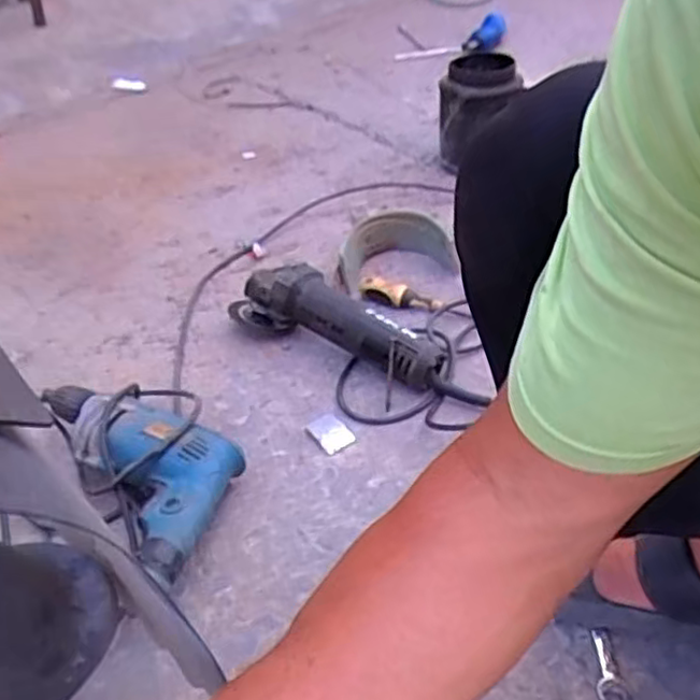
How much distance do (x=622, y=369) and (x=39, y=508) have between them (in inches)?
8.05

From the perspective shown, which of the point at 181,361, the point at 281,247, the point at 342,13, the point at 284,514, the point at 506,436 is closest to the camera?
the point at 506,436

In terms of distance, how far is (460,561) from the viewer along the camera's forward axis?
32.6 centimetres

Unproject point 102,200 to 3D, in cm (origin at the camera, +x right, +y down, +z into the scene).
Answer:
(-44.6, -27.0, 129.4)

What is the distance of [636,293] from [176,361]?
73.8 centimetres

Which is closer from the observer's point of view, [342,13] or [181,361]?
[181,361]

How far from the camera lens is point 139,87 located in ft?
5.541

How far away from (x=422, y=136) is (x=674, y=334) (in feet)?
4.180

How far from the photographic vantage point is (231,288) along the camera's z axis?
40.64 inches

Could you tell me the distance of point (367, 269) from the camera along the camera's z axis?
101.9 centimetres

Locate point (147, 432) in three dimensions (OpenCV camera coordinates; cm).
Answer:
(-19.4, 7.9, 69.3)

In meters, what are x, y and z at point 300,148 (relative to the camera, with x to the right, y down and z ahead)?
(-0.097, -0.393, 1.395)

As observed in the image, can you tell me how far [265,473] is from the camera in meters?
0.745

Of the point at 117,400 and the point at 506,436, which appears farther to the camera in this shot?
the point at 117,400

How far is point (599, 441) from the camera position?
27.9 cm

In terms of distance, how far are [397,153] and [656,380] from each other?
117.7 centimetres

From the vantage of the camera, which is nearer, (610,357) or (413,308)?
(610,357)

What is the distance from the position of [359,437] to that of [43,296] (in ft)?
1.859

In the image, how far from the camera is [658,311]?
0.243 metres

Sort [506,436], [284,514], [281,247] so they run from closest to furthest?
[506,436], [284,514], [281,247]

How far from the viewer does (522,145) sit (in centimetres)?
36.2

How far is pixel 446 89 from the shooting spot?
1302 mm

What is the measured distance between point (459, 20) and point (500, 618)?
222.3 cm
